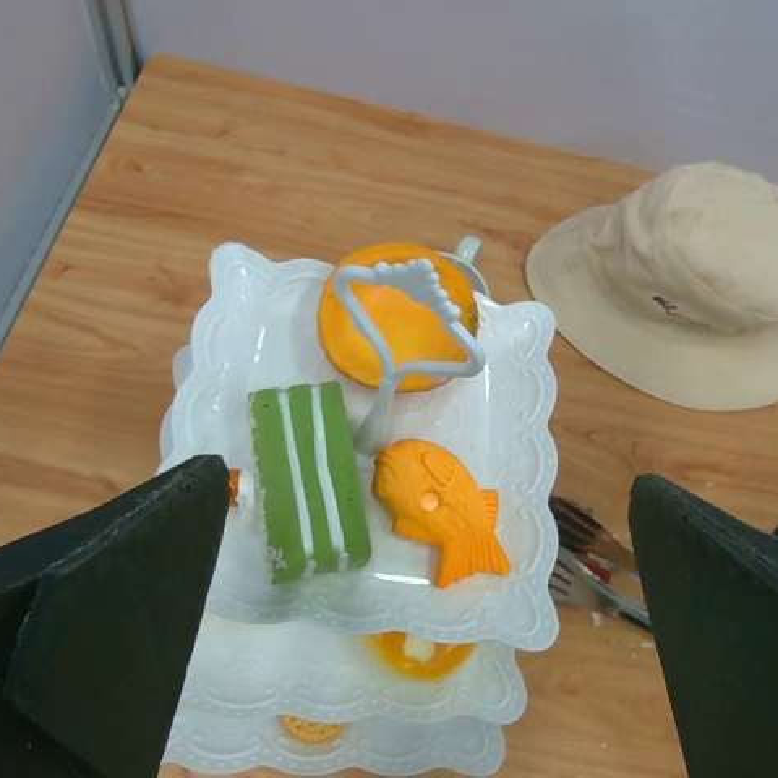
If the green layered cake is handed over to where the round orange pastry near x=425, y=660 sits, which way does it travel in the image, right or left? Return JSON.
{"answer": "right"}

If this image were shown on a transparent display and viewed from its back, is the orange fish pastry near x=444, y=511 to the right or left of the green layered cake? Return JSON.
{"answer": "left"}

